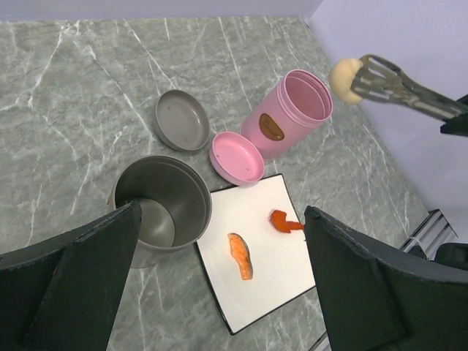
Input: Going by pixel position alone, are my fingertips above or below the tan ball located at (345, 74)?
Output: In the image, the fingertips are below the tan ball located at (345, 74).
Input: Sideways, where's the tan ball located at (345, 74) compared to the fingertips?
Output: Something like 13.8 cm to the right.
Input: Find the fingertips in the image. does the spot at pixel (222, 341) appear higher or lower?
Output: The spot at pixel (222, 341) is lower in the image.
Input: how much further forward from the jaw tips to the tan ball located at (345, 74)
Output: It's 23.2 cm.
